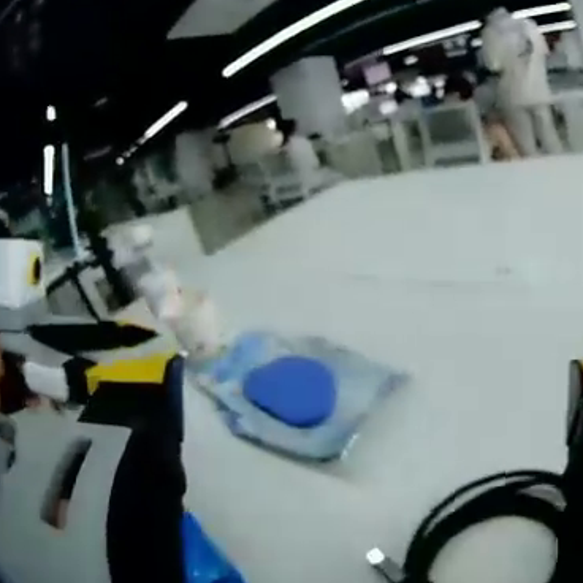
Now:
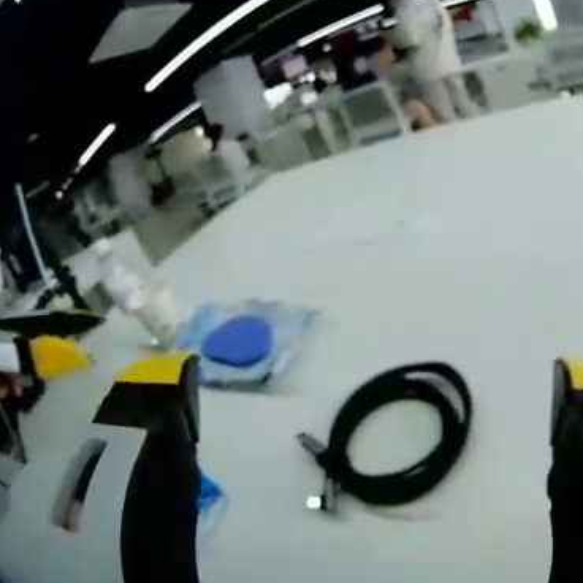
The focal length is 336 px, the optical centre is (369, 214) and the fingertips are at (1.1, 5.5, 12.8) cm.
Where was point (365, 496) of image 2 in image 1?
out of view
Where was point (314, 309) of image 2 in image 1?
[398, 373]
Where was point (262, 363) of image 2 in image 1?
[322, 430]
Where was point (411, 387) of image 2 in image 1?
[521, 503]
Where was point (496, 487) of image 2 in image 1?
out of view
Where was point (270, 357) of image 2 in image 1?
[333, 422]
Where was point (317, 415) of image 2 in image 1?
[390, 517]
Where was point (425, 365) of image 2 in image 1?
[537, 475]
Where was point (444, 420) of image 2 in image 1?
[557, 542]
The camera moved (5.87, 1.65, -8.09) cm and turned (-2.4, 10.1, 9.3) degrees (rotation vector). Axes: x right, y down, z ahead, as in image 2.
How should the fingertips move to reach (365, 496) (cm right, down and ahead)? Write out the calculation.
Same point in image 1: out of view, so can't triangulate
Estimated depth ≈ 14.9 cm
Right of the camera ≈ -0.3 cm
Down from the camera ≈ 17.1 cm
Offset = (right, down, depth) - fingertips = (-0.3, 17.1, 14.9) - (1.1, 5.5, 12.8) = (-1.4, 11.6, 2.1) cm
Between the fingers? no
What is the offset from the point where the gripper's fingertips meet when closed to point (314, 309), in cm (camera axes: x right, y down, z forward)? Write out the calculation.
Same point in image 1: (398, 373)
Lens distortion: too large to triangulate
Estimated depth ≈ 35.8 cm
Right of the camera ≈ -6.1 cm
Down from the camera ≈ 10.6 cm
Offset = (right, down, depth) - fingertips = (-6.1, 10.6, 35.8) - (1.1, 5.5, 12.8) = (-7.2, 5.1, 23.0) cm
Between the fingers? no
